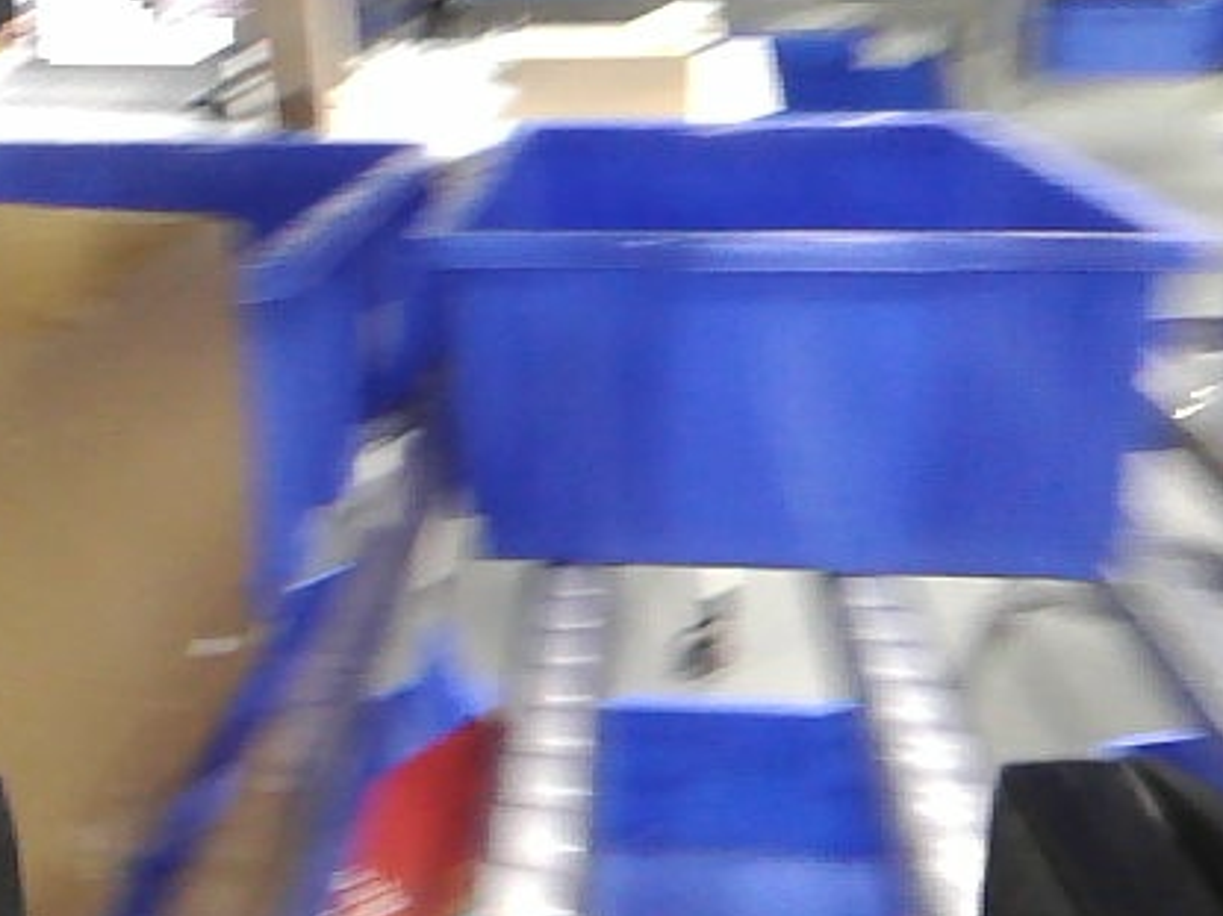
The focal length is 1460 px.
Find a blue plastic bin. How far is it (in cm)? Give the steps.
Pixel: (838, 346)
Edge pixels: (447, 337), (1140, 348)
Apparent size = sqrt((1140 - 447)^2 + (348 - 337)^2) = 693 px
Real size ≈ 31.7 cm
Distance from the camera = focal length * real size / apparent size = 1460 * 31.7 / 693 = 66.8 cm
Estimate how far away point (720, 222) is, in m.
1.01
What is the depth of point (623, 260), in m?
0.67
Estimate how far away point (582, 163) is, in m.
1.02
